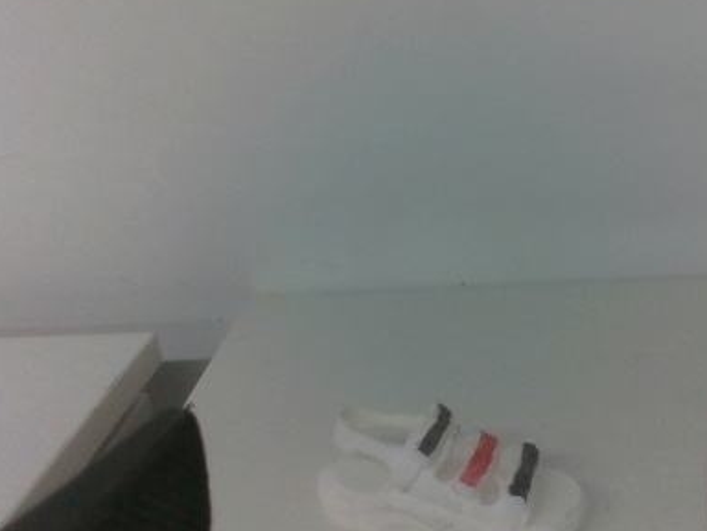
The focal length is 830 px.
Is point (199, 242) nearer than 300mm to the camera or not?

No.

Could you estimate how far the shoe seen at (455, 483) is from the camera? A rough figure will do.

Approximately 378mm.

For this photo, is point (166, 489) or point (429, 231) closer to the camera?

Point (166, 489) is closer to the camera.

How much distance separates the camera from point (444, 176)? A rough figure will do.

About 625mm from the camera.

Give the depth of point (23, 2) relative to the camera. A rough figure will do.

Depth: 618mm.

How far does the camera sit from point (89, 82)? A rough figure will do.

Depth: 637mm.

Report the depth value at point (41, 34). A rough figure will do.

Estimated at 626mm.

